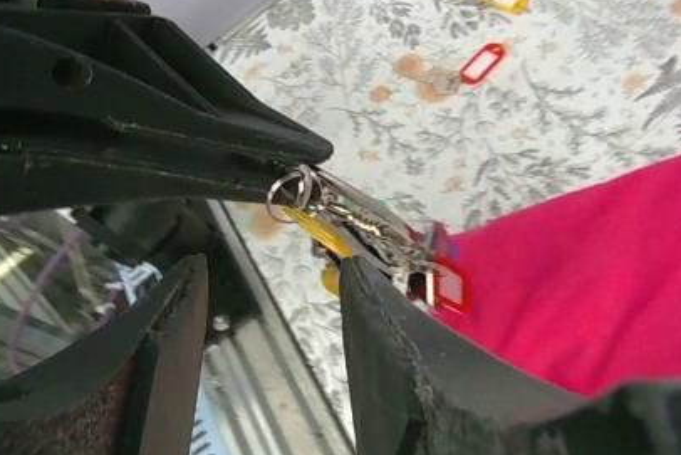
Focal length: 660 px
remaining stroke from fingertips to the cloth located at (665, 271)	154 mm
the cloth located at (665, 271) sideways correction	258 mm to the right
